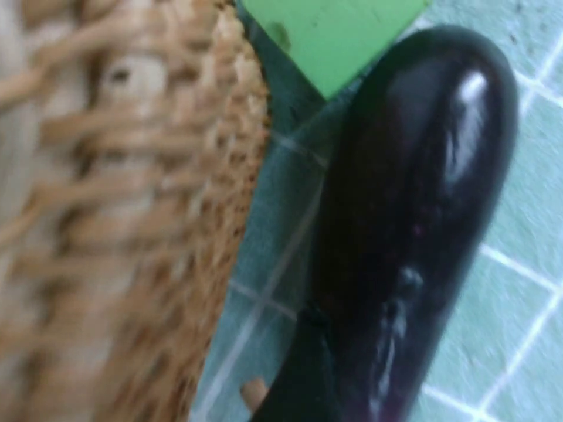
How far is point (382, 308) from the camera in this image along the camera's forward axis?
0.418 ft

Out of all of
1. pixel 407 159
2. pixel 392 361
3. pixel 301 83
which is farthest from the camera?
pixel 301 83

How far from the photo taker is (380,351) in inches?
3.67

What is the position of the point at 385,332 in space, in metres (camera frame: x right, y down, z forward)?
(0.020, 0.023, 0.101)

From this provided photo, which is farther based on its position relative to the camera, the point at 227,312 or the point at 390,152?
the point at 227,312

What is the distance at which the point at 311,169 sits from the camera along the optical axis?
16.0 cm

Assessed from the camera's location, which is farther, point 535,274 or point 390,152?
point 535,274

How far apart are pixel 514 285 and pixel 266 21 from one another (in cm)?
10.6

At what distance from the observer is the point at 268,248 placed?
16.5cm

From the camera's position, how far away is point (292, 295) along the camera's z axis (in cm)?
16.7

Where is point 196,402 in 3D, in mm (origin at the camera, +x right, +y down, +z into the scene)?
(-28, 64, 176)

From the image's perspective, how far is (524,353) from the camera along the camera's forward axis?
6.44 inches

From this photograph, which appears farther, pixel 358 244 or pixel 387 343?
pixel 358 244

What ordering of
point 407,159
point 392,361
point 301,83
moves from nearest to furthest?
point 392,361, point 407,159, point 301,83

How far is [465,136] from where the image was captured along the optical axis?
0.12 meters

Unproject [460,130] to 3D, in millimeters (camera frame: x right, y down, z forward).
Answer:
(40, -18, 120)

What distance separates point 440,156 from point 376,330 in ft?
0.14

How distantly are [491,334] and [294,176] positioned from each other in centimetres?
7.8

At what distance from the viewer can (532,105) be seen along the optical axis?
153mm

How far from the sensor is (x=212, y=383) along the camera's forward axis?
0.571 ft

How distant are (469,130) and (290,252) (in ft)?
0.22

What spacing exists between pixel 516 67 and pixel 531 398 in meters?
0.10

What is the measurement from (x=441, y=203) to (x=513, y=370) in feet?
0.24
